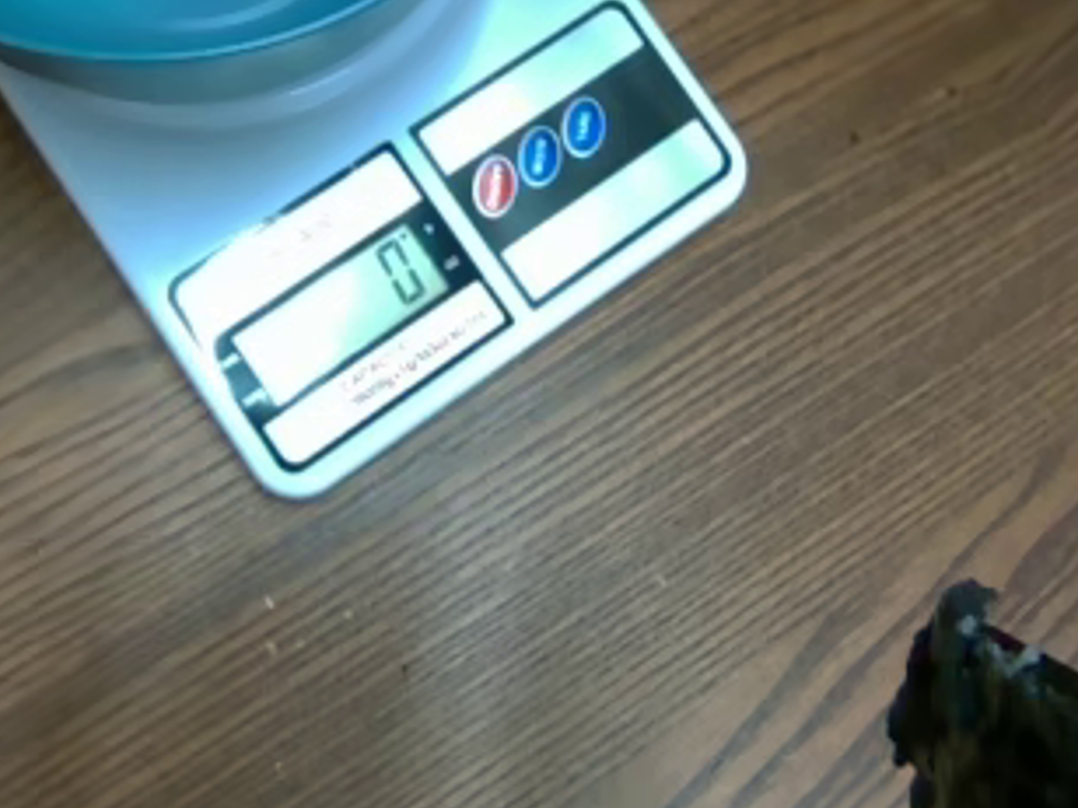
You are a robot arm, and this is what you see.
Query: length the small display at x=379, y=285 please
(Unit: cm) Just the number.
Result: 5.3
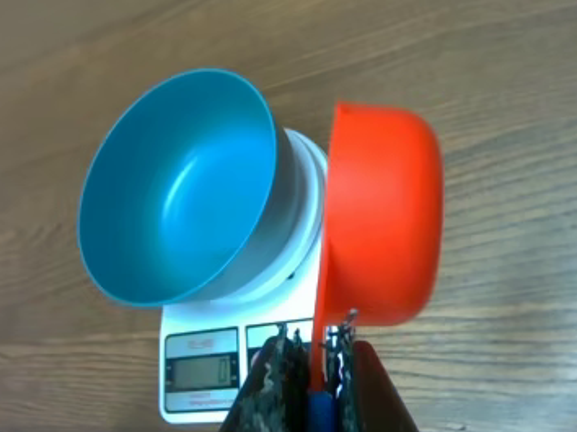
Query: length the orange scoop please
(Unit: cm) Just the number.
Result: 4.8
